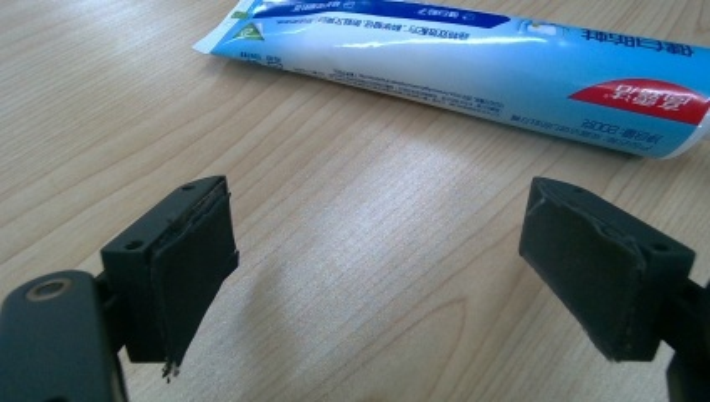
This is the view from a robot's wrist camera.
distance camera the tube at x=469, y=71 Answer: Approx. 127 mm
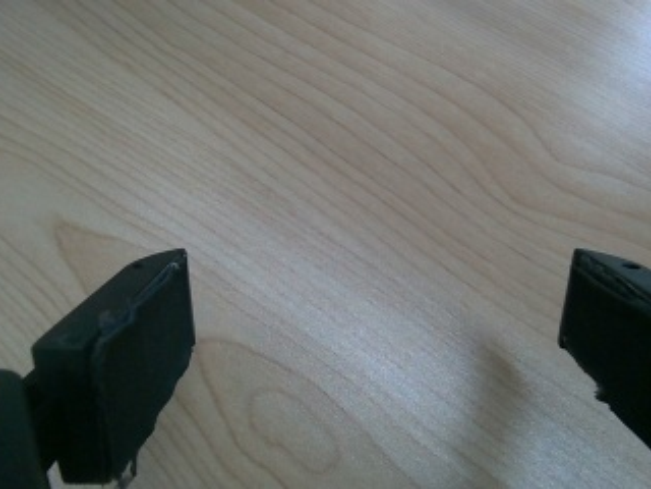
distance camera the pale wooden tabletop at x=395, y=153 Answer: Approx. 147 mm
